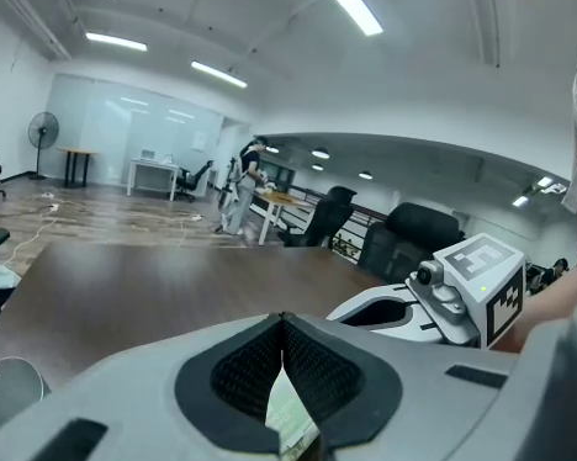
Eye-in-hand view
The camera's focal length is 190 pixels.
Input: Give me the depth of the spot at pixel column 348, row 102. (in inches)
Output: That's 108.7 inches.
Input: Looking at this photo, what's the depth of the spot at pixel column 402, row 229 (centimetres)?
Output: 85.0 centimetres from the camera.
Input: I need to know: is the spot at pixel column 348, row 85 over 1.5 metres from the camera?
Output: Yes.
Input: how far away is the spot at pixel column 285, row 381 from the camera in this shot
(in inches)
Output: I'd say 8.6 inches.
